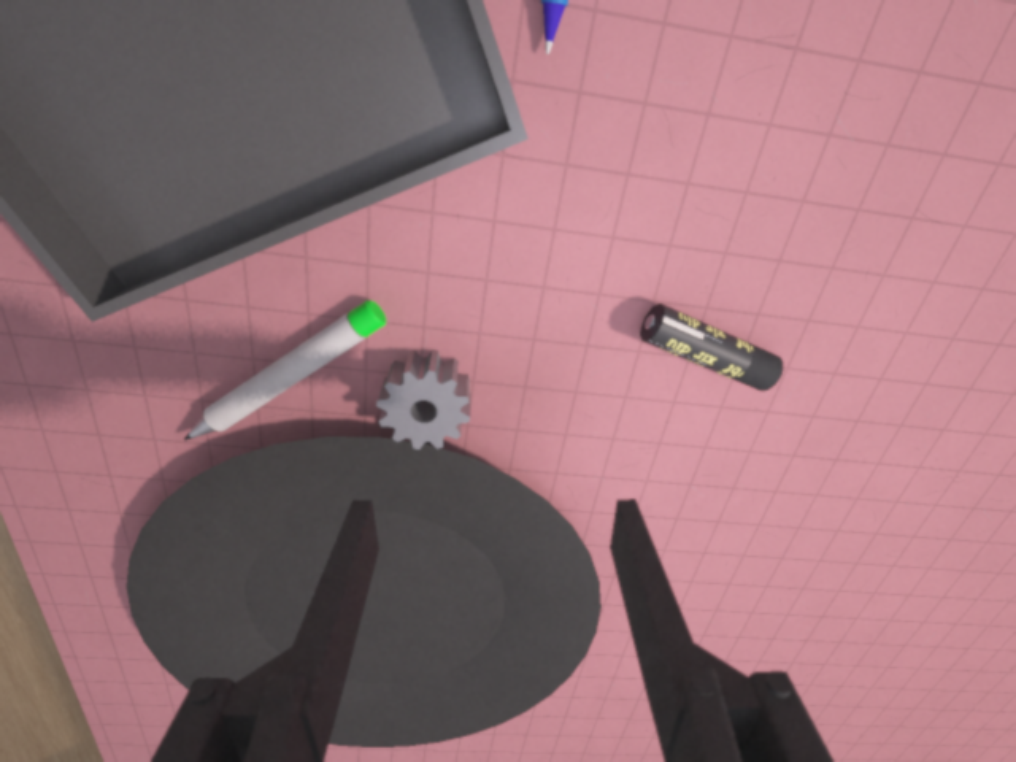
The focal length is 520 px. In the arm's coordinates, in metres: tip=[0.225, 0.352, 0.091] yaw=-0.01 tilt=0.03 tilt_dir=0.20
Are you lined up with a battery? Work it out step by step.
Battery: at (710, 348)
Going straight down, the gripper lands at: (488, 367)
Offset right in the picture ≈ 0.096 m
Offset up in the picture ≈ 0.018 m
Picture right, in the arm's axes = (cos(yaw), sin(yaw)) = (cos(-0.01), sin(-0.01)) = (1.000, -0.010)
Picture up, in the arm's axes = (-sin(yaw), cos(yaw)) = (0.010, 1.000)
Move = offset right × picture right + offset up × picture up = 0.096 × (1.000, -0.010) + 0.018 × (0.010, 1.000) = (0.096, 0.017) m
New position = tip + move = (0.225, 0.352) + (0.096, 0.017) = (0.321, 0.369) m
Distance to move = √(0.096² + 0.017²) = 0.097 m
Lined up (within 0.02 m)? 0.097 ≥ 0.02, so no
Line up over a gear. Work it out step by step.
Gear: at (431, 386)
Going straight down, the gripper lands at: (488, 367)
Offset right in the picture ≈ -0.025 m
Offset up in the picture ≈ 0.003 m
Picture right, in the arm's axes = (cos(yaw), sin(yaw)) = (cos(-0.01), sin(-0.01)) = (1.000, -0.010)
Picture up, in the arm's axes = (-sin(yaw), cos(yaw)) = (0.010, 1.000)
Move = offset right × picture right + offset up × picture up = -0.025 × (1.000, -0.010) + 0.003 × (0.010, 1.000) = (-0.025, 0.003) m
New position = tip + move = (0.225, 0.352) + (-0.025, 0.003) = (0.200, 0.355) m
Distance to move = √((-0.025)² + 0.003²) = 0.025 m
Already lined up (within 0.02 m)? 0.025 ≥ 0.02, so no
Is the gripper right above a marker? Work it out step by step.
Marker: at (291, 369)
Going straight down, the gripper lands at: (488, 367)
Offset right in the picture ≈ -0.085 m
Offset up in the picture ≈ 0.007 m
Picture right, in the arm's axes = (cos(yaw), sin(yaw)) = (cos(-0.01), sin(-0.01)) = (1.000, -0.010)
Picture up, in the arm's axes = (-sin(yaw), cos(yaw)) = (0.010, 1.000)
Move = offset right × picture right + offset up × picture up = -0.085 × (1.000, -0.010) + 0.007 × (0.010, 1.000) = (-0.085, 0.008) m
New position = tip + move = (0.225, 0.352) + (-0.085, 0.008) = (0.140, 0.360) m
Distance to move = √((-0.085)² + 0.008²) = 0.085 m
Lined up (within 0.02 m)? 0.085 ≥ 0.02, so no
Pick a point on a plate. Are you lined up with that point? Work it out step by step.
Plate: at (437, 599)
Going straight down, the gripper lands at: (488, 367)
Offset right in the picture ≈ -0.031 m
Offset up in the picture ≈ -0.154 m
Picture right, in the arm's axes = (cos(yaw), sin(yaw)) = (cos(-0.01), sin(-0.01)) = (1.000, -0.010)
Picture up, in the arm's axes = (-sin(yaw), cos(yaw)) = (0.010, 1.000)
Move = offset right × picture right + offset up × picture up = -0.031 × (1.000, -0.010) + (-0.154) × (0.010, 1.000) = (-0.033, -0.154) m
New position = tip + move = (0.225, 0.352) + (-0.033, -0.154) = (0.192, 0.198) m
Distance to move = √((-0.033)² + (-0.154)²) = 0.157 m
Lined up (within 0.02 m)? 0.157 ≥ 0.02, so no
